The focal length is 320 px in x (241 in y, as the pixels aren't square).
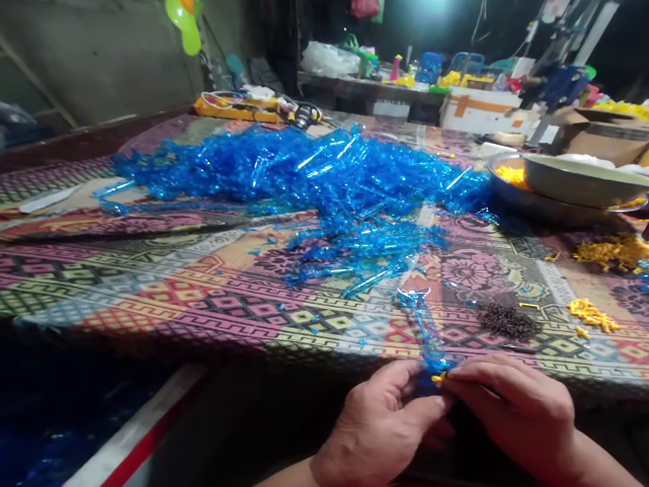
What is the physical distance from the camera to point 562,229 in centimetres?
60.8

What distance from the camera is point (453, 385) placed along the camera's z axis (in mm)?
219

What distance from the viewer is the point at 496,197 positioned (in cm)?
65.9

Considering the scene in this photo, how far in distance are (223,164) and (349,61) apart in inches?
109.56

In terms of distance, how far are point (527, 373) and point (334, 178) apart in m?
0.567

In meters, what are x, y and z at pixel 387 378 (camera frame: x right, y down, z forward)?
(0.046, 0.133, 0.219)

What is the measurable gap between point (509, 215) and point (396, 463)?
623mm

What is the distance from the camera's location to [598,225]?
2.068 feet

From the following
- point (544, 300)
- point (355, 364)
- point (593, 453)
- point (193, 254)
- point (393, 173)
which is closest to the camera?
point (593, 453)

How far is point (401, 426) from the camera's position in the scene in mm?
188

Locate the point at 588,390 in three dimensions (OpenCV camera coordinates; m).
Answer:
(0.291, 0.215, 0.278)

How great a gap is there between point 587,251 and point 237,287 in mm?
611

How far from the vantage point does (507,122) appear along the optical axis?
2.151 metres

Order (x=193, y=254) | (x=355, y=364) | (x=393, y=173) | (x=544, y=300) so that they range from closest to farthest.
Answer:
(x=355, y=364) < (x=544, y=300) < (x=193, y=254) < (x=393, y=173)

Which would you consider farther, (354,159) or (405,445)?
(354,159)

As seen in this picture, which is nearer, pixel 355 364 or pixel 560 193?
pixel 355 364

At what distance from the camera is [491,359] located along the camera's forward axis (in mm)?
212

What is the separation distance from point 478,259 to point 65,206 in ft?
2.185

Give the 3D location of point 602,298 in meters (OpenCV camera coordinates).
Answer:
(0.427, 0.109, 0.408)

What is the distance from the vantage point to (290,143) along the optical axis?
29.94 inches

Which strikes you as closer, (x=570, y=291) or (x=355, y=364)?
(x=355, y=364)

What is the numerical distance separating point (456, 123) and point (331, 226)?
2.101 m

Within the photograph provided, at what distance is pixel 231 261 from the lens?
19.34 inches
